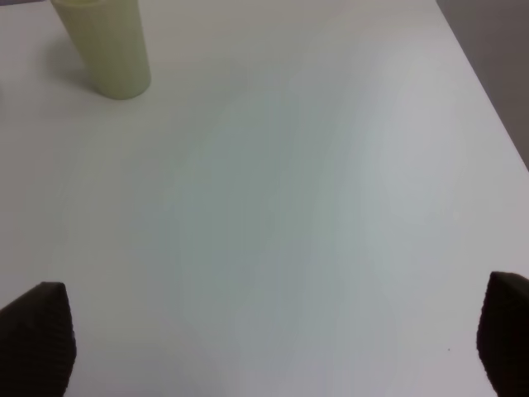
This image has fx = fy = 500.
Question: Side of the tumbler at [103, 45] with respect to the end effector: left or right?
Answer: left

Question: From the tips of the fingers, how far forward along the approach axis is the tumbler at [103, 45] in meters? Number only.
Answer: 0.36

Question: Teleop question: on the wrist feed, do I drive up or down to aim at the tumbler at [103, 45]?
Answer: up

